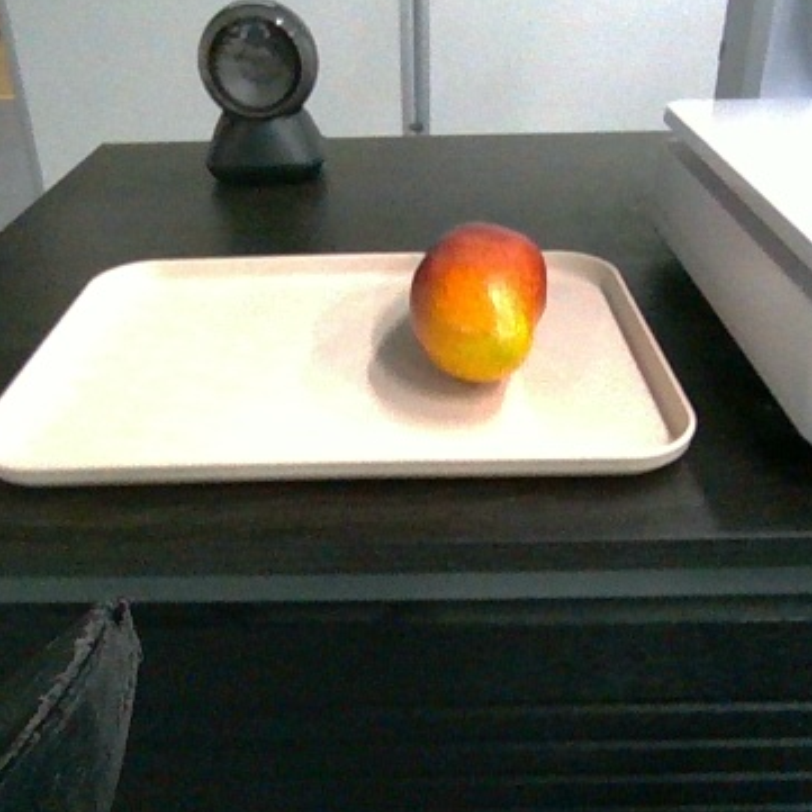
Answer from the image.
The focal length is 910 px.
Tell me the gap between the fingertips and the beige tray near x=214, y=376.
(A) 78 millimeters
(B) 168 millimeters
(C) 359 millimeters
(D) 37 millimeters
C
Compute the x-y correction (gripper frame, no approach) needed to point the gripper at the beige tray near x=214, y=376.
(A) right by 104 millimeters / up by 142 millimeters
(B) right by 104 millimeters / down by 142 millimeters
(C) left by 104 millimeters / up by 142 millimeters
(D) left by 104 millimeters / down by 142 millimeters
D
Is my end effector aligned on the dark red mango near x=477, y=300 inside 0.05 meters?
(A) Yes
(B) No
B
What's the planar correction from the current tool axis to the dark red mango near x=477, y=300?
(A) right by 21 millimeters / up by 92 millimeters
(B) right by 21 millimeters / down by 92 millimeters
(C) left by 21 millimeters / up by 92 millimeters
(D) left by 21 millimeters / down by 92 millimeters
B
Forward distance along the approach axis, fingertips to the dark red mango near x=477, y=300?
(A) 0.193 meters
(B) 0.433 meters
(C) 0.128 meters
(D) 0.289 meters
D
